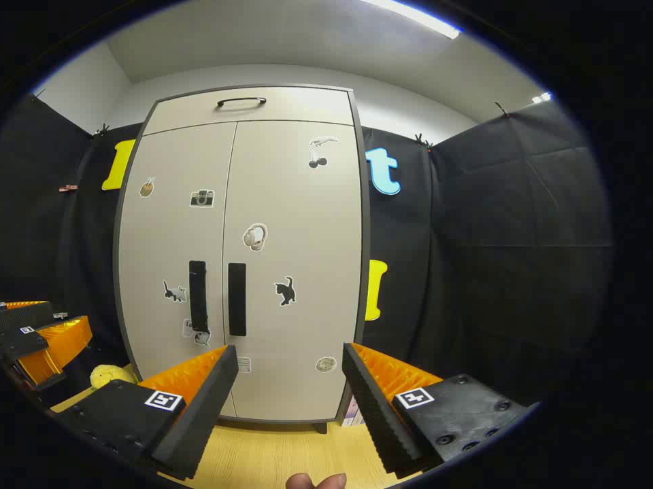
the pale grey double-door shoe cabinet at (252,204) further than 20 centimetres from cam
yes

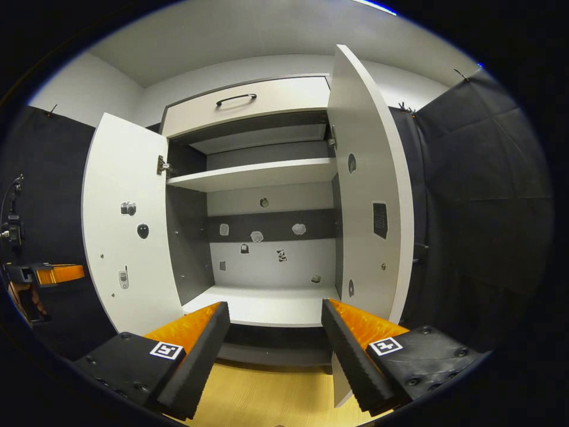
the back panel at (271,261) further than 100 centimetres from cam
no

